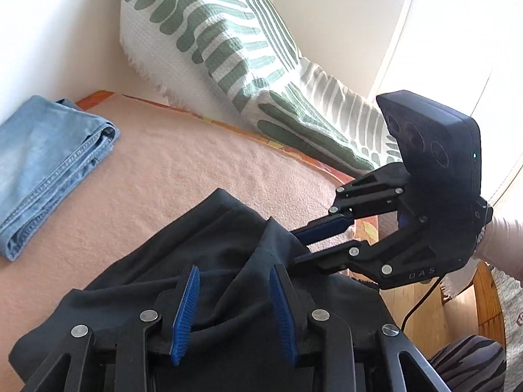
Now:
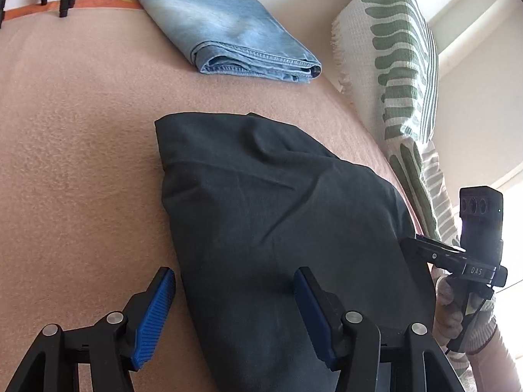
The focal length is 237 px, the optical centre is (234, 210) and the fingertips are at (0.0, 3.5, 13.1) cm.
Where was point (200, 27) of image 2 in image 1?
out of view
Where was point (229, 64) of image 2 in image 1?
[26, 227]
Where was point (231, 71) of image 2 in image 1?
[32, 230]
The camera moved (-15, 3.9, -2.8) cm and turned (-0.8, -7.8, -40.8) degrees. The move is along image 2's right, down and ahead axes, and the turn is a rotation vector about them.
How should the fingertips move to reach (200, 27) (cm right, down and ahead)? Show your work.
Match in image 1: out of view, so can't triangulate
Depth: about 21.2 cm
Right of the camera: about -4.0 cm
Down from the camera: about -21.2 cm
Offset = (right, down, depth) - fingertips = (-4.0, -21.2, 21.2) - (0.0, 3.5, 13.1) = (-4.0, -24.7, 8.1) cm
Between the fingers? no
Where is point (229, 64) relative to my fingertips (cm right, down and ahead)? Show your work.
Match in image 1: (26, 227)
Lens distortion: too large to triangulate
Depth: about 23.7 cm
Right of the camera: about -0.6 cm
Down from the camera: about -16.9 cm
Offset = (right, down, depth) - fingertips = (-0.6, -16.9, 23.7) - (0.0, 3.5, 13.1) = (-0.6, -20.4, 10.6) cm
Between the fingers? no
